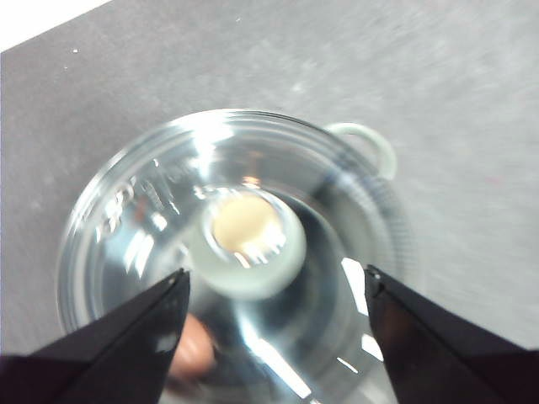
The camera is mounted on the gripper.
Treated as a south-up map, would the small brown-orange egg at (x=192, y=353) lie to the south of the lid?
no
To push the lid off the farther of the photo's left and right edges, which side of it do I poke, right or left?
left
Should the camera pan left to bring the lid to the centre of the shot?
yes
